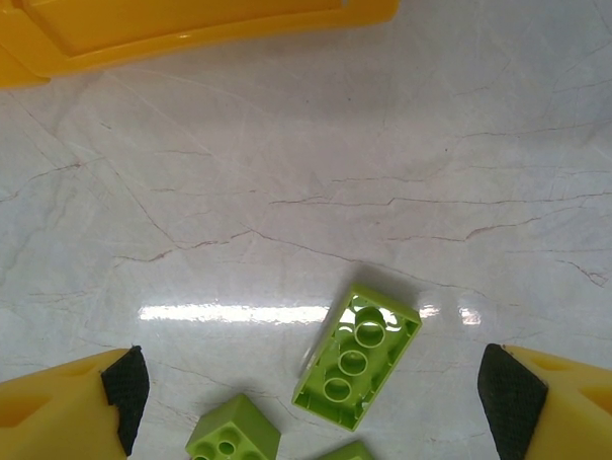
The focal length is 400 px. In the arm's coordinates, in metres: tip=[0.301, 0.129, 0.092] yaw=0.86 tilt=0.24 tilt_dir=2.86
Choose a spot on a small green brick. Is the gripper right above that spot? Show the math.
Small green brick: pixel (233, 438)
Where the gripper would land: (330, 254)
Gap right in the picture: about -0.044 m
Gap up in the picture: about -0.084 m
Picture right, in the arm's axes = (cos(yaw), sin(yaw)) = (cos(0.86), sin(0.86)) = (0.652, 0.758)
Picture up, in the arm's axes = (-sin(yaw), cos(yaw)) = (-0.758, 0.652)
Move = gap right * picture right + gap up * picture up = -0.044 * (0.652, 0.758) + (-0.084) * (-0.758, 0.652) = (0.035, -0.088) m
New position = tip + move = (0.301, 0.129) + (0.035, -0.088) = (0.336, 0.041) m
Length of the move = sqrt(0.035^2 + (-0.088)^2) = 0.095 m
Lined up (within 0.02 m)? 0.095 >= 0.02, so no
